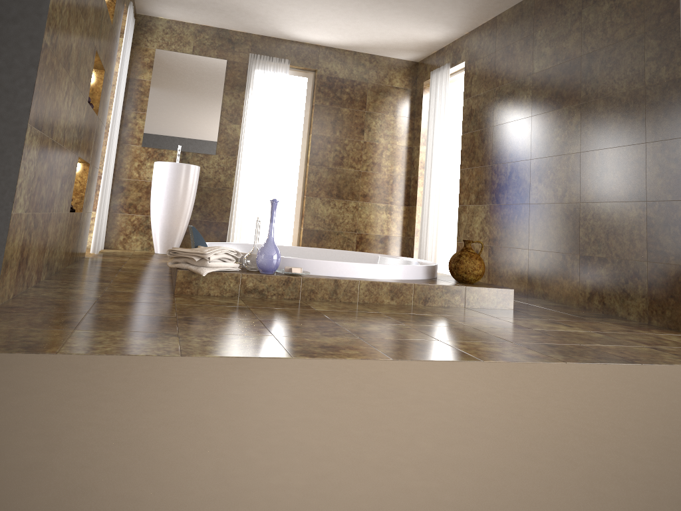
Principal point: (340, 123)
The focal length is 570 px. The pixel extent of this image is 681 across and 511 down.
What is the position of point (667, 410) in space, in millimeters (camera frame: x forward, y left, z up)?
(1539, -875, -770)

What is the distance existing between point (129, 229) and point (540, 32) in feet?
14.4

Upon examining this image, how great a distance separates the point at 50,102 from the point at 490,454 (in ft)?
7.78

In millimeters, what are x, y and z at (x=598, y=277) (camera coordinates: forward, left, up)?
(3769, -1694, -1009)

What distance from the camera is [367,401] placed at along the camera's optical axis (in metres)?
1.40

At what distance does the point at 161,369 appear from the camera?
153 centimetres

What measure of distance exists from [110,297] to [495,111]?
12.1 ft

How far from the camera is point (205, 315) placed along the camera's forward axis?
2.39 metres

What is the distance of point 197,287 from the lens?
2.99m

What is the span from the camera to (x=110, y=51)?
4.50 metres

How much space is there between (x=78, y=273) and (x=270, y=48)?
144 inches

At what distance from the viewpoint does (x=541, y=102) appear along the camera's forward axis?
4.62m

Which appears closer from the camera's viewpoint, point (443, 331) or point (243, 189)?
point (443, 331)

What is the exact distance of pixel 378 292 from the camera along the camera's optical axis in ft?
10.7

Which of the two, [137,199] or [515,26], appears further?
[137,199]

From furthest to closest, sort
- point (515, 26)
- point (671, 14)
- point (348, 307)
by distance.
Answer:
point (515, 26)
point (671, 14)
point (348, 307)

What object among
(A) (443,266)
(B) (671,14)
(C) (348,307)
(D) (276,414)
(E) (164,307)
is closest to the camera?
(D) (276,414)

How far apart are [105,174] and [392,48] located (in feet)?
11.3

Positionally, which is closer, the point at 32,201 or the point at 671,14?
the point at 32,201

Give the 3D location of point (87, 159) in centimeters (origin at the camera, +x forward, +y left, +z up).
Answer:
(407, 179, -26)

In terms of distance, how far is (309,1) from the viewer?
5504 millimetres

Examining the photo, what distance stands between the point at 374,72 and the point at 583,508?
6159 millimetres

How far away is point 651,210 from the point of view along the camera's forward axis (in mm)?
3431
